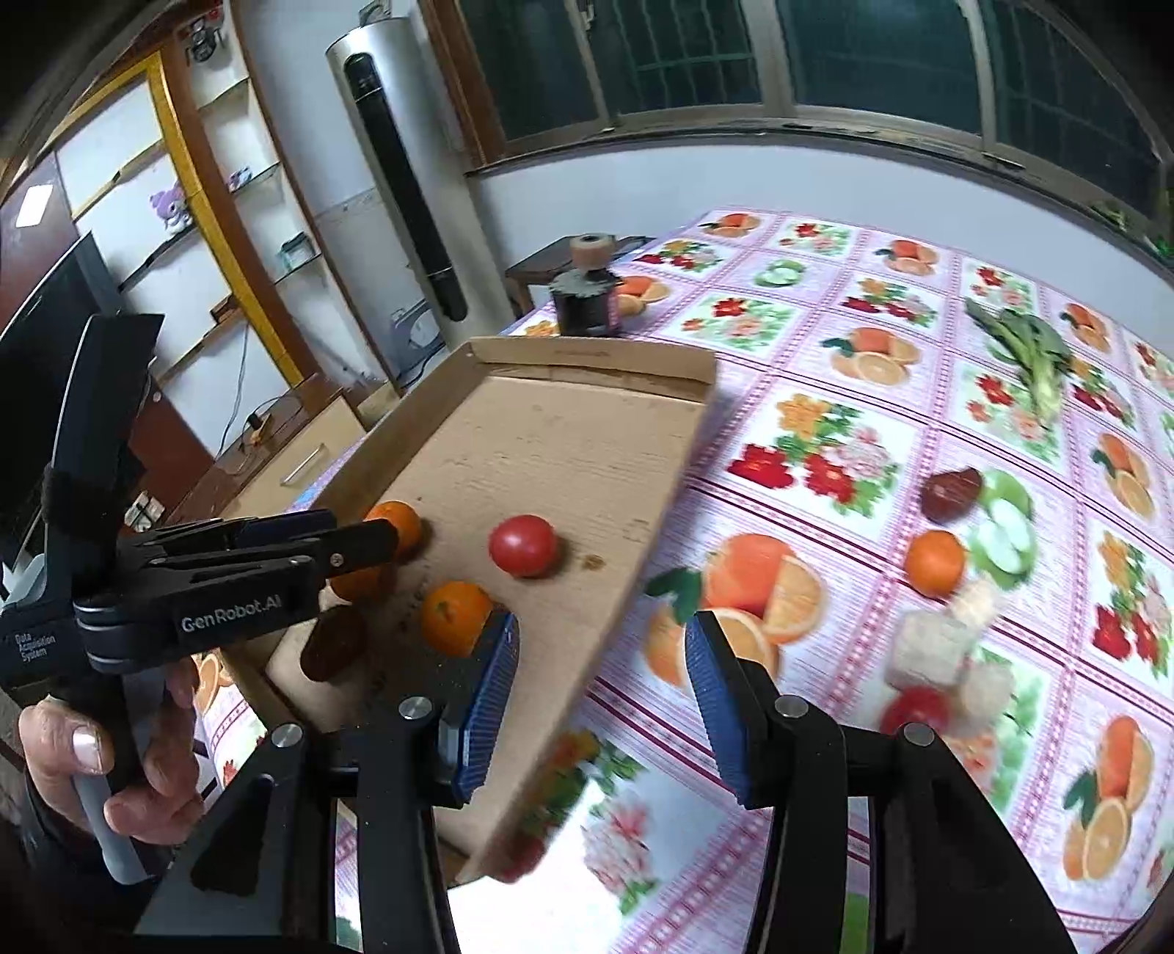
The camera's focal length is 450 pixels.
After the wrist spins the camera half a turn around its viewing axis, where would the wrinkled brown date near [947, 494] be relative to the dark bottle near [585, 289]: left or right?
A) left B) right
A

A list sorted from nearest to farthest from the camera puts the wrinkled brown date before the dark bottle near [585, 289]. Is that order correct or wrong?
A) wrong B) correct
B

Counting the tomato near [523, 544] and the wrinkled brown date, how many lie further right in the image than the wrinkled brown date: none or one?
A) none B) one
A

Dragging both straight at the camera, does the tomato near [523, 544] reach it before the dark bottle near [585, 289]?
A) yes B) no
A

